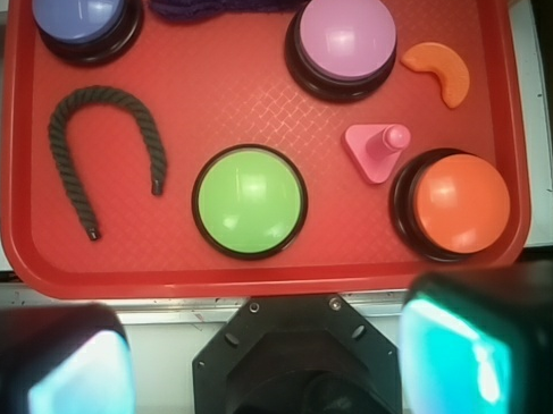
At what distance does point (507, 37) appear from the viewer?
0.950ft

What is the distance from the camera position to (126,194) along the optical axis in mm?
281

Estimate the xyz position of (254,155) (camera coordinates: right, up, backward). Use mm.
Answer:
(-15, 35, -255)

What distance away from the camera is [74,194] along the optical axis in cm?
26.9

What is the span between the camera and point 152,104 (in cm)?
28.4

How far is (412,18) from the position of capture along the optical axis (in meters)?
0.30

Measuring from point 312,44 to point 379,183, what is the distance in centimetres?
11.2

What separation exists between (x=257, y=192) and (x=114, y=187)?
115 millimetres

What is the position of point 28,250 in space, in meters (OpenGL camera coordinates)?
(-0.187, -0.033, -0.273)

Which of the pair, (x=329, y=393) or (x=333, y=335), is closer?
(x=329, y=393)

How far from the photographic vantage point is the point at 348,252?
287mm

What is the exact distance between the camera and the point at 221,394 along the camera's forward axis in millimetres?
258

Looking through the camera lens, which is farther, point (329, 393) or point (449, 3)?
point (449, 3)

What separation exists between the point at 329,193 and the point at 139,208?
145 mm

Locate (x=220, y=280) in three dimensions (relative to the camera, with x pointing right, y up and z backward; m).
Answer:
(-0.040, -0.054, -0.272)

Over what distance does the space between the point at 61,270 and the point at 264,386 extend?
177 millimetres

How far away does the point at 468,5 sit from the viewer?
11.78 inches

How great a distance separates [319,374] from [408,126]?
194 millimetres

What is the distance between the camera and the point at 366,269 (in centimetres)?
28.2

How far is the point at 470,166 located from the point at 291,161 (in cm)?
12.6
